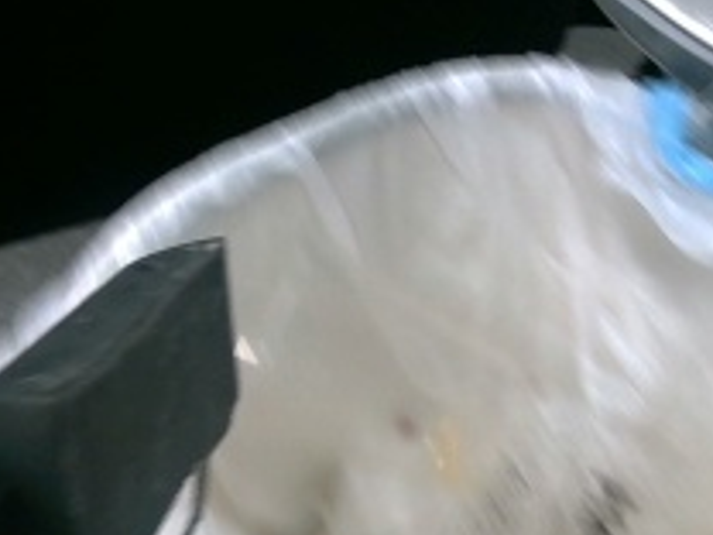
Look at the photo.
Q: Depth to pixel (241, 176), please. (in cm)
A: 23.9 centimeters
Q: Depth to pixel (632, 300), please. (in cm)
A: 27.5 centimeters
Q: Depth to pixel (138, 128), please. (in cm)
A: 106.3 centimeters
